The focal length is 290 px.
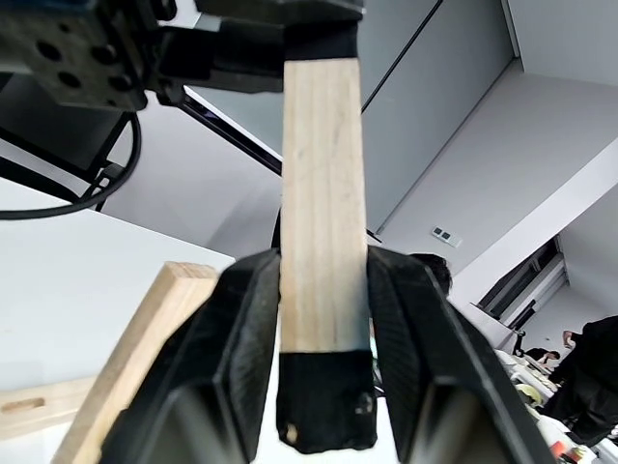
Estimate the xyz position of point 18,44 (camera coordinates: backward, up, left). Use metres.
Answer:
(-0.108, 0.076, 0.113)

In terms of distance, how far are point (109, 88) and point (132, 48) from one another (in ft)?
0.063

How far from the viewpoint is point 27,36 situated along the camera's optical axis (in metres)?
0.105

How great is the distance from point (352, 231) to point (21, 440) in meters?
0.339

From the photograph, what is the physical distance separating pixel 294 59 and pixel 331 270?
84 mm

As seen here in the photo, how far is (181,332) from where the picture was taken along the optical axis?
0.062m

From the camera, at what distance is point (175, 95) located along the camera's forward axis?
0.151 metres

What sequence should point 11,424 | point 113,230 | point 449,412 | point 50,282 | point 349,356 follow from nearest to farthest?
point 449,412 → point 349,356 → point 11,424 → point 50,282 → point 113,230

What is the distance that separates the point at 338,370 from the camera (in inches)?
3.41

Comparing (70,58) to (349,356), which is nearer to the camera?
(349,356)

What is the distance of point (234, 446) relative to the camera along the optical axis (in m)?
0.063

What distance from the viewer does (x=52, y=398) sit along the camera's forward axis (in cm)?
28.3

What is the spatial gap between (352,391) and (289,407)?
0.019 metres

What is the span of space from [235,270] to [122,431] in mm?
41

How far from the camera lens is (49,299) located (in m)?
0.375

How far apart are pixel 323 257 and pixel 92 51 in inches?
4.70

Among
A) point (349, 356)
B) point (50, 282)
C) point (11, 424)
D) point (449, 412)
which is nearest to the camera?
point (449, 412)

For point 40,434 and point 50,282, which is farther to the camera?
point 50,282

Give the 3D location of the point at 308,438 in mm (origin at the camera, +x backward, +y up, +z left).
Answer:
(-82, -54, 2)

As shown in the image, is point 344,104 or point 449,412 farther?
point 344,104

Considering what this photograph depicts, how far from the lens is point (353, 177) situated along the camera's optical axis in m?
0.101

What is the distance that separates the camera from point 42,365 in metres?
0.303

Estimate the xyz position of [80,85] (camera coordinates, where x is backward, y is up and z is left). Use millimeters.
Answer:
(-124, 68, 100)
